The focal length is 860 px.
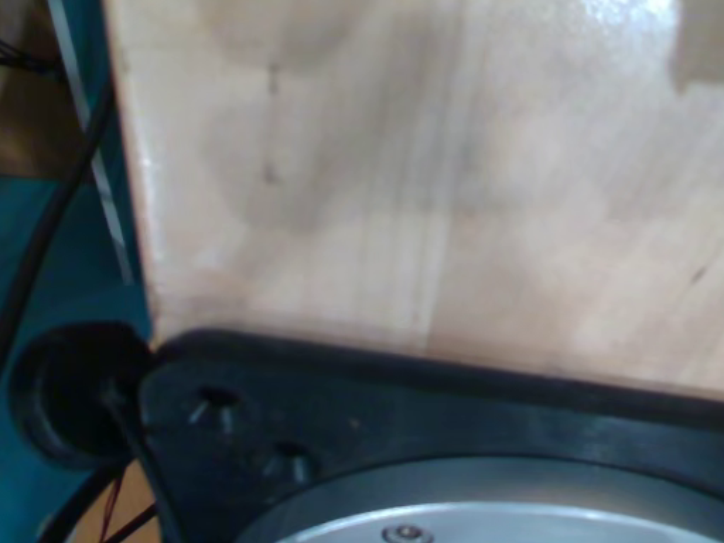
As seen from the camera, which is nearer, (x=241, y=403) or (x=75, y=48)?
(x=241, y=403)

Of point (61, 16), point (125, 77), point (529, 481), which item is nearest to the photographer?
point (125, 77)

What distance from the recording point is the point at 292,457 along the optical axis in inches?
5.86

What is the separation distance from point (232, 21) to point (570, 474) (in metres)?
0.083

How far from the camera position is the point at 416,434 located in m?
0.140

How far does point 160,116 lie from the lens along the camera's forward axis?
0.366 feet

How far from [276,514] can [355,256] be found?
2.01 inches

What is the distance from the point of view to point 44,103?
1.220 meters

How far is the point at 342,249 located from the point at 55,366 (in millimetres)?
56

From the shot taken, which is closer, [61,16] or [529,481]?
[529,481]

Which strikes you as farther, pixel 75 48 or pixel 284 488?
pixel 75 48

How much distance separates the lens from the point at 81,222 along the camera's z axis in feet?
3.622

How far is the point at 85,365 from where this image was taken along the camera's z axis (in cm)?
14.8

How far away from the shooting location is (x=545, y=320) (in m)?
0.128

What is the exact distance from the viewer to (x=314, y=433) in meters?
0.143

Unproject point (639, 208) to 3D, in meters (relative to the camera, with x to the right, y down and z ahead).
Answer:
(0.036, -0.008, 0.113)

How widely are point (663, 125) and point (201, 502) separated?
0.346 ft

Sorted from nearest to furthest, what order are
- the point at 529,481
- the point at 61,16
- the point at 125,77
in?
the point at 125,77 < the point at 529,481 < the point at 61,16

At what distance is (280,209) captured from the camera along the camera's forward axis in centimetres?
12.0

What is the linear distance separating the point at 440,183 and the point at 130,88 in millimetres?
41

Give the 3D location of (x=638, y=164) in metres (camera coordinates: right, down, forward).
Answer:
(0.035, -0.013, 0.108)

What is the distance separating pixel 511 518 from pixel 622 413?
0.024 meters

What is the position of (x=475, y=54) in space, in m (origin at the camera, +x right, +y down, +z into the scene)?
(0.013, -0.025, 0.101)
